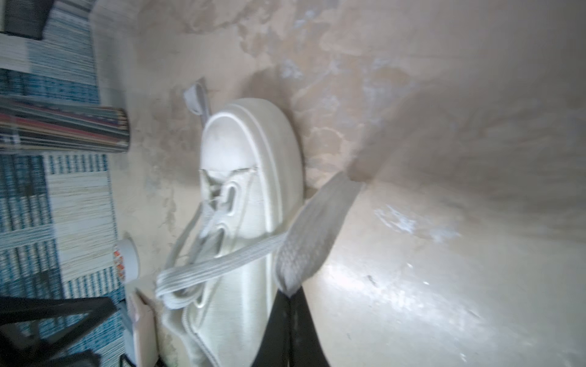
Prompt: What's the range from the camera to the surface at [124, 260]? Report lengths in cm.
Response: Maybe 44.3 centimetres.

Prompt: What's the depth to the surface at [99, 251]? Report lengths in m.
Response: About 0.568 metres from the camera.

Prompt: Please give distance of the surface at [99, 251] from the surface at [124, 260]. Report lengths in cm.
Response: ~21.2 centimetres

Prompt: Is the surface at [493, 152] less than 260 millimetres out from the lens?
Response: Yes.

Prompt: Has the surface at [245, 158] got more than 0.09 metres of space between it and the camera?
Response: Yes.

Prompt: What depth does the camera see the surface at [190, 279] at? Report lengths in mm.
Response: Around 136 millimetres.

